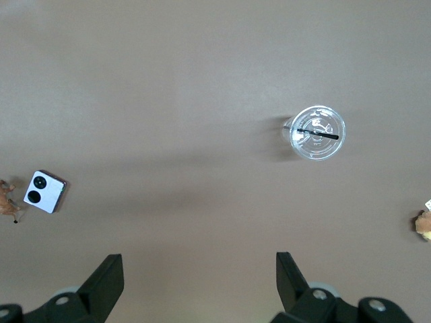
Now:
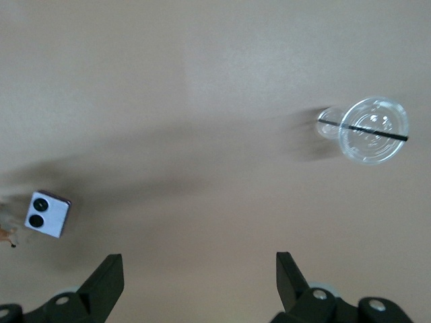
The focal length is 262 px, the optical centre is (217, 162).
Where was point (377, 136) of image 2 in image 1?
[320, 137]
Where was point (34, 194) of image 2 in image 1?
[36, 172]
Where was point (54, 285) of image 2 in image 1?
[42, 259]
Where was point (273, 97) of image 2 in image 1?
[246, 104]
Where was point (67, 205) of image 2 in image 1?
[62, 185]
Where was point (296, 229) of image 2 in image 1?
[262, 222]
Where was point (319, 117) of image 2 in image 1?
[285, 124]
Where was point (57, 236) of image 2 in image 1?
[50, 212]
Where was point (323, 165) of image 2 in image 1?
[287, 166]
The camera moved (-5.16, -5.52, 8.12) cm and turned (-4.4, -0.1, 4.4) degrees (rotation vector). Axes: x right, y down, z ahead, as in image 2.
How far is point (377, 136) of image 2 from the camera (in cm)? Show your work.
In image 1: (320, 137)
Lens distortion: small
With the camera's turn undone = (320, 137) rotated by (4.4, 0.1, -4.4) degrees = (319, 109)
Disparity in x = 319 - 377 = -58 px
Pixels from centre = 319 - 217 = 102 px
Depth = (focal length · move right - pixels from centre · move ahead) / disparity = (262 · (-5.16) - 102 · 8.12) / (-58) = (-1351.92 - 828.24) / (-58) = -2180.16 / (-58) = 37.6 cm
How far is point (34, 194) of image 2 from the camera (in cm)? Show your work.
In image 1: (36, 172)
Lens distortion: small
With the camera's turn undone = (36, 172) rotated by (4.4, 0.1, -4.4) degrees = (38, 166)
Disparity in y = 166 - 194 = -28 px
Pixels from centre = 166 - 162 = 4 px
Depth = (focal length · move down - pixels from centre · move ahead) / disparity = (262 · (-5.52) - 4 · 8.12) / (-28) = (-1446.24 - 32.48) / (-28) = -1478.72 / (-28) = 52.8 cm
